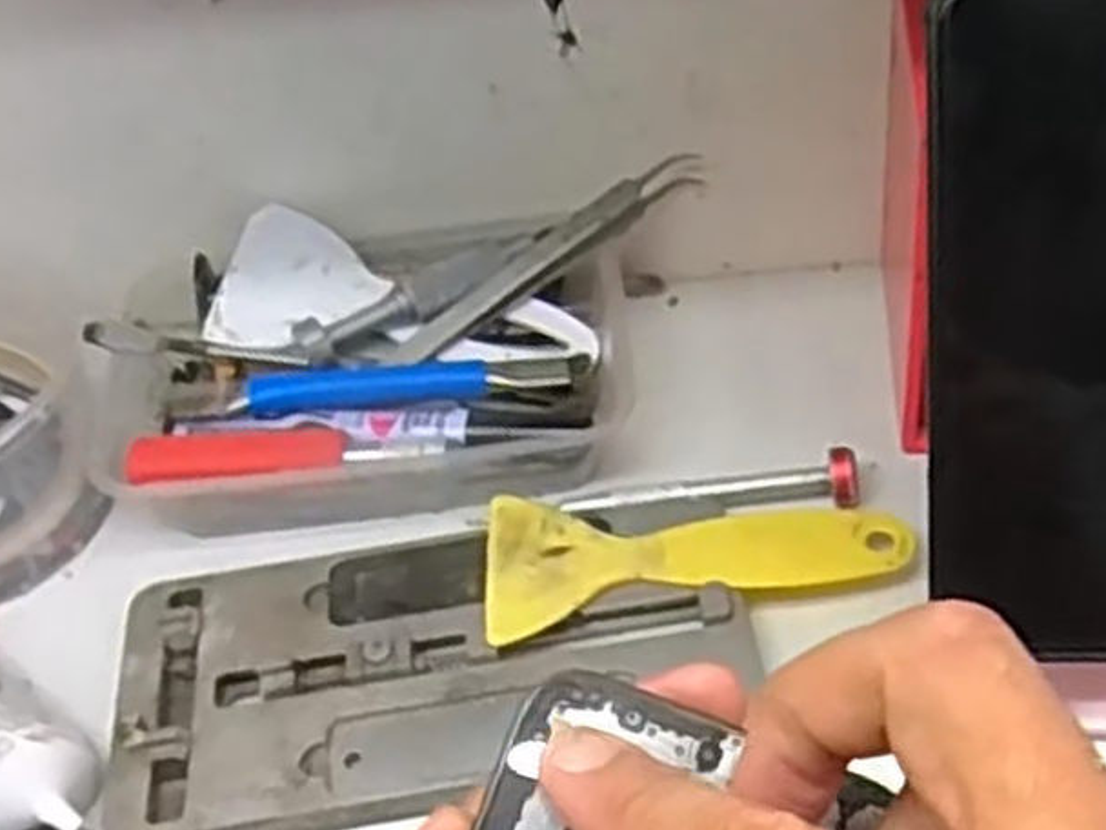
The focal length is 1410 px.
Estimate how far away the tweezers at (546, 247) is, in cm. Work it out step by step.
Edges: (386, 361), (699, 155)
Real span across the view ≈ 12.5 cm
Span in the image = √((699 − 386)² + (361 − 155)²) = 375 px
Depth = focal length × real span ÷ span in the image = 1410 × 12.5 ÷ 375 = 47.0 cm
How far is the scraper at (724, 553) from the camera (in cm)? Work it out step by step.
Edges: (485, 572), (909, 572)
Real span across the view ≈ 12.5 cm
Span in the image = 909 − 485 = 424 px
Depth = focal length × real span ÷ span in the image = 1410 × 12.5 ÷ 424 = 41.6 cm
